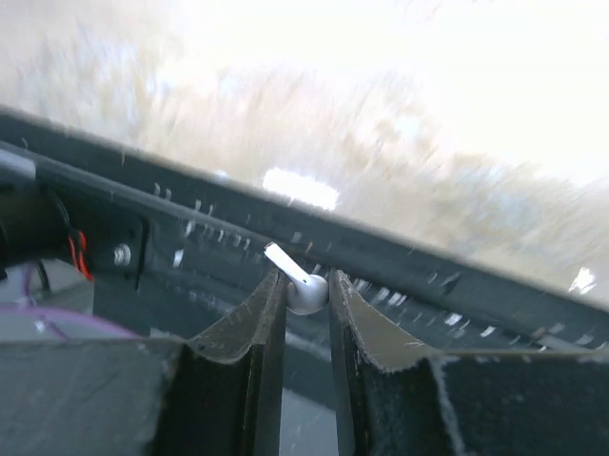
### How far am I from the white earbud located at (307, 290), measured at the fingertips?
approx. 8 millimetres

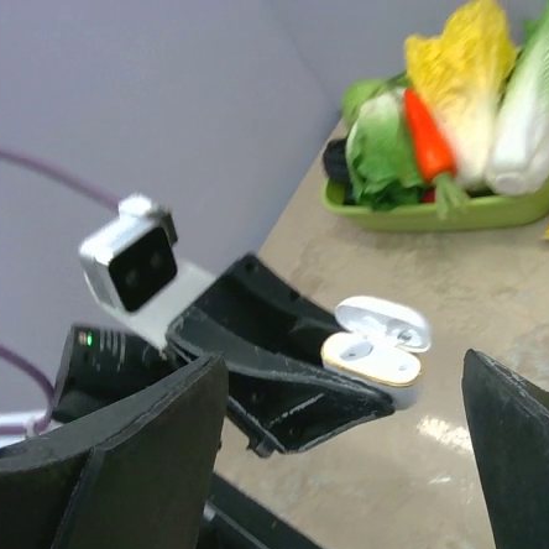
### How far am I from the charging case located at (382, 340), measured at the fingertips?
approx. 102 millimetres

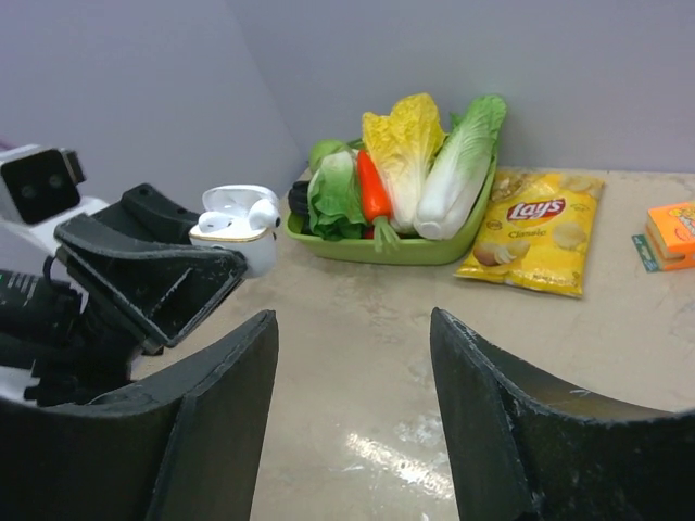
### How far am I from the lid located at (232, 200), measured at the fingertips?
approx. 137 millimetres

